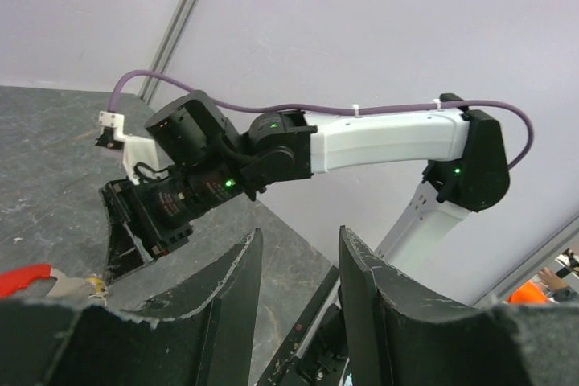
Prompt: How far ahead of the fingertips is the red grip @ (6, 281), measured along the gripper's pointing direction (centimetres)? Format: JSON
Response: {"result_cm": 9.0}

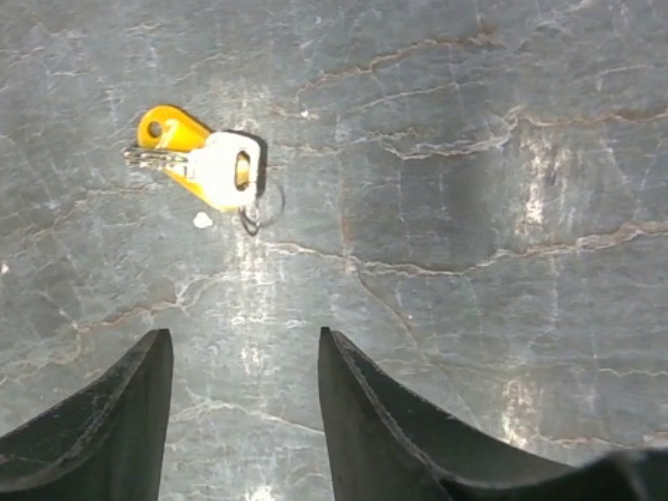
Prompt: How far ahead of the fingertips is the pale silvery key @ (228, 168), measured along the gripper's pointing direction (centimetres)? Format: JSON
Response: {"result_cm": 8.3}

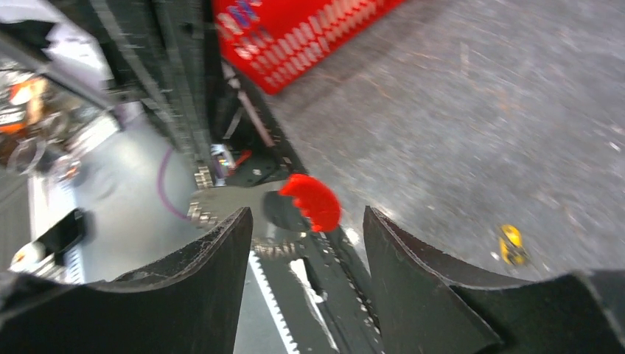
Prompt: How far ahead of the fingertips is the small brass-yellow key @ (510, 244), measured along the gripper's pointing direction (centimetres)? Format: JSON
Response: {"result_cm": 10.4}

